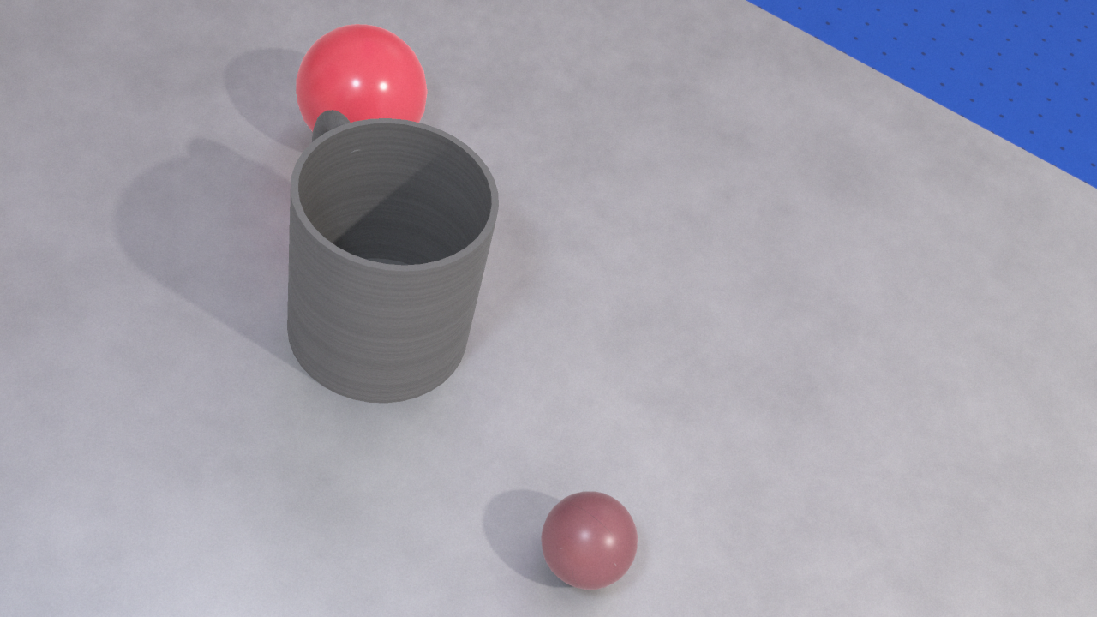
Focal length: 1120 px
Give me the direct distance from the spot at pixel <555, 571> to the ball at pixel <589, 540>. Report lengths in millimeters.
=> That's roughly 22 mm.
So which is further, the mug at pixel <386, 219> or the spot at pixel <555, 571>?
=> The mug at pixel <386, 219> is deeper.
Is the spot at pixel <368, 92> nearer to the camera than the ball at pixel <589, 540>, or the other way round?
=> The ball at pixel <589, 540>, it seems.
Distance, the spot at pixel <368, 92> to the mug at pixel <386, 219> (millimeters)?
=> I get 67 mm.
